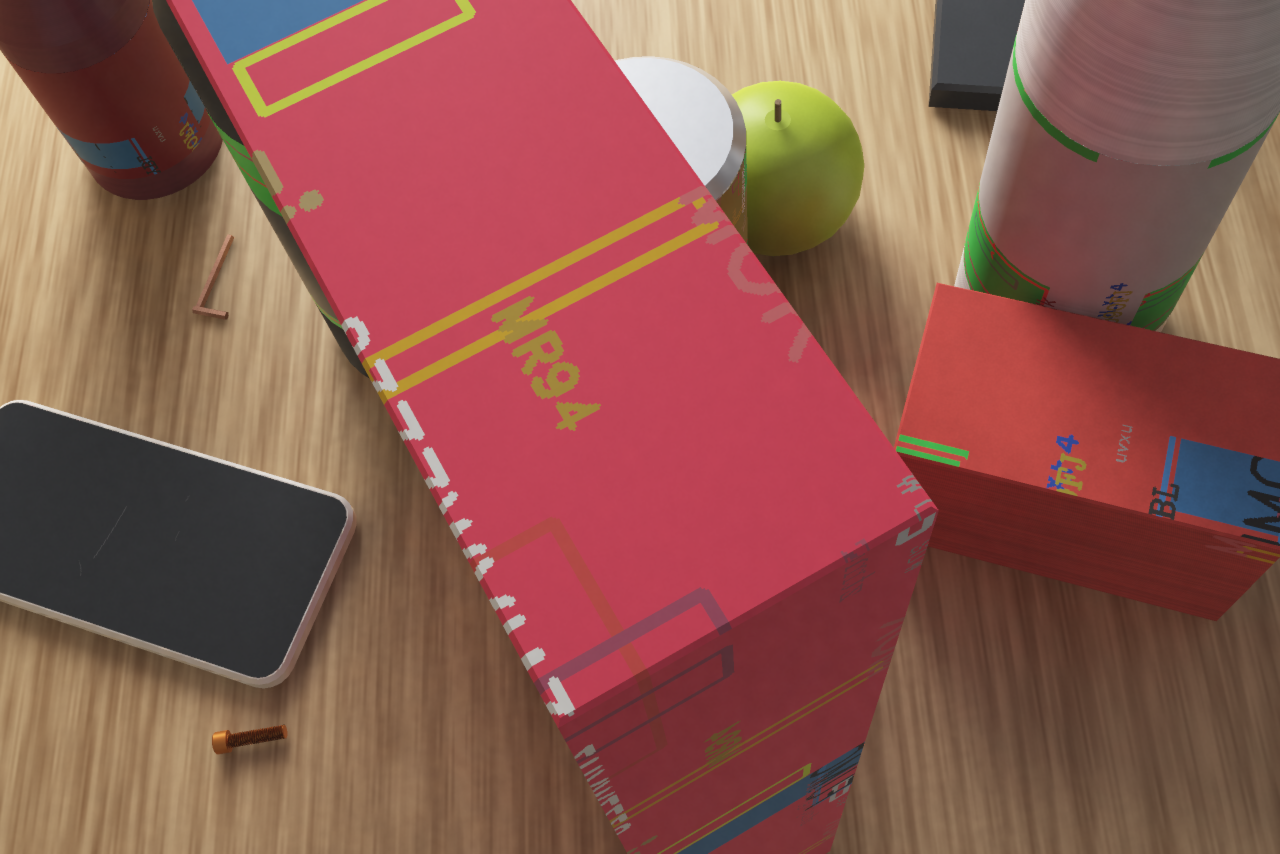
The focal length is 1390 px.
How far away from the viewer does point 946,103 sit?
0.571 meters

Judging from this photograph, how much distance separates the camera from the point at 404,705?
0.485m

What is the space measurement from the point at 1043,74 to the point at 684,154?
0.355ft

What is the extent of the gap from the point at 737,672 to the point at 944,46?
43.2 cm

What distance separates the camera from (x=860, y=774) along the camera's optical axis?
0.464m

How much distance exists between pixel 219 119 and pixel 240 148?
11mm

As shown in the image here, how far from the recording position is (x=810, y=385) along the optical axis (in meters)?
0.193

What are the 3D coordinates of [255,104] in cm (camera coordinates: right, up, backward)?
(-6.1, 5.1, -22.2)

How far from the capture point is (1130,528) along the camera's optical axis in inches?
17.00

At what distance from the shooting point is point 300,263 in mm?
470

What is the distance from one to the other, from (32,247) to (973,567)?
1.318 feet

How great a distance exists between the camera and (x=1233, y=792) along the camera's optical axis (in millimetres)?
452

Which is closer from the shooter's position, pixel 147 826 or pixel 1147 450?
pixel 1147 450

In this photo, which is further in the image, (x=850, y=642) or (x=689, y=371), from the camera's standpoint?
(x=850, y=642)

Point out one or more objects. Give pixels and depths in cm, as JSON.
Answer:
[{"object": "bolt", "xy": [246, 738], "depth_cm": 47.9}, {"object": "box", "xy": [1096, 451], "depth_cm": 43.1}]

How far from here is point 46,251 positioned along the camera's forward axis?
0.580 meters

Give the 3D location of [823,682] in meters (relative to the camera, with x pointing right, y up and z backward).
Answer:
(0.031, -0.043, -0.236)

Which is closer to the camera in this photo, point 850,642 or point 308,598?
point 850,642
